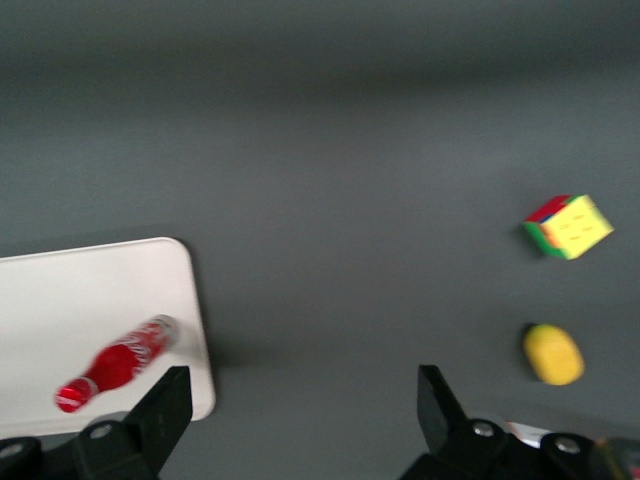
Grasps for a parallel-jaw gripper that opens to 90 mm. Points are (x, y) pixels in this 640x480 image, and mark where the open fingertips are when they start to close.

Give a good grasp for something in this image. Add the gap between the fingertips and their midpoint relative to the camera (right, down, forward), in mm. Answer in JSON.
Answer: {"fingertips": [[525, 377], [573, 332]], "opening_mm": 86, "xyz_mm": [299, 153, 510]}

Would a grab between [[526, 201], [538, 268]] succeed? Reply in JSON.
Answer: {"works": false, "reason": "slips"}

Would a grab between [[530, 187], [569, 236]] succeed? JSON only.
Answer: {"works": false, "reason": "finger_hits_object"}

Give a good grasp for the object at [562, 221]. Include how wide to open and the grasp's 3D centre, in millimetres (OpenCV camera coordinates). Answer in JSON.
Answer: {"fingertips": [[549, 258], [571, 191]], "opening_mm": 87, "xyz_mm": [297, -19, 482]}

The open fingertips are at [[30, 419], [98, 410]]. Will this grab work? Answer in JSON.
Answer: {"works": false, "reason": "slips"}

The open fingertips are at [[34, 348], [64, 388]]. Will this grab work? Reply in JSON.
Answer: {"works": false, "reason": "finger_hits_object"}

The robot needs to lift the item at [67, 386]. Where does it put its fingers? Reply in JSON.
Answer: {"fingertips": [[76, 363], [107, 401]]}

